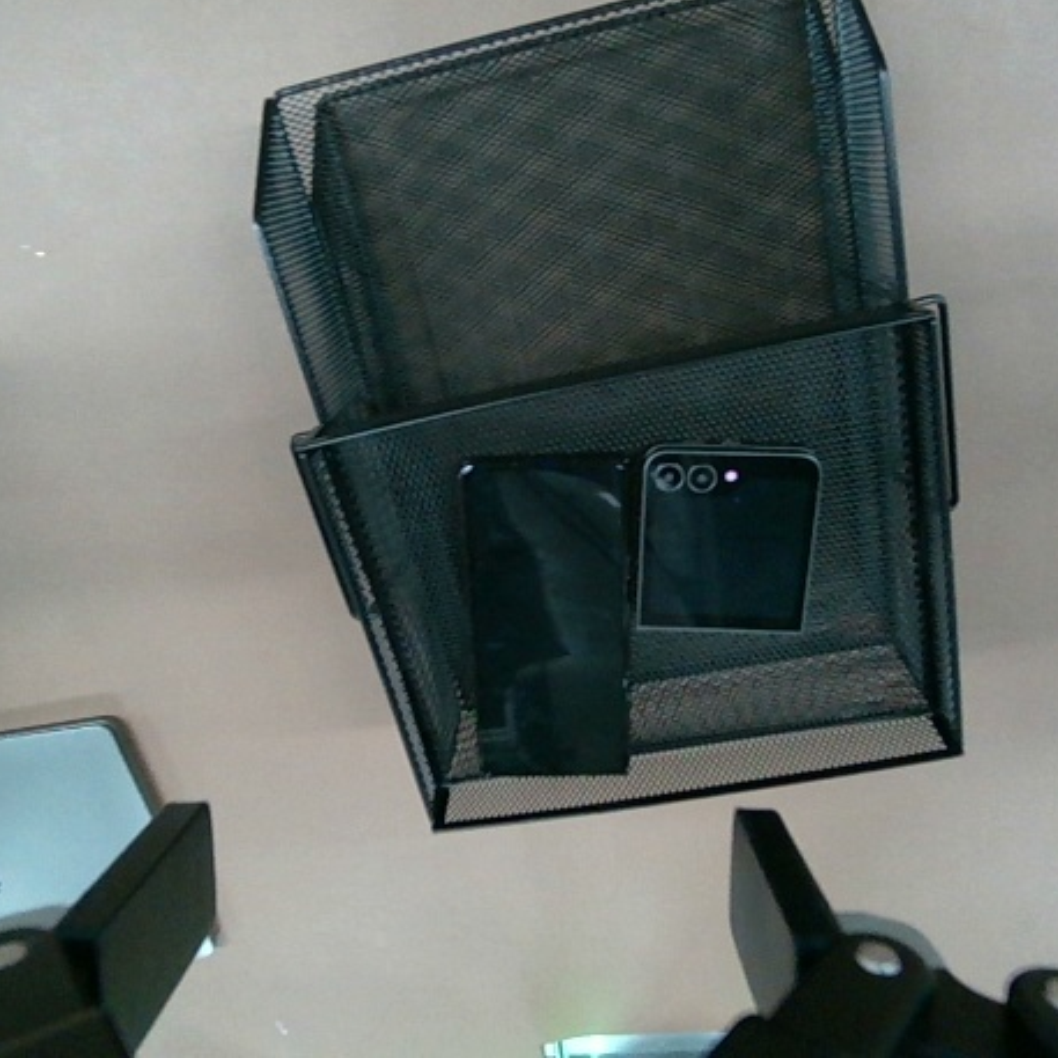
Query: To grasp the square black phone at pixel [728, 519], what opening width is needed?
A: 0.070 m
B: 0.131 m
Result: A
Query: What's the depth to the square black phone at pixel [728, 519]?
A: 0.368 m
B: 0.777 m
Result: A
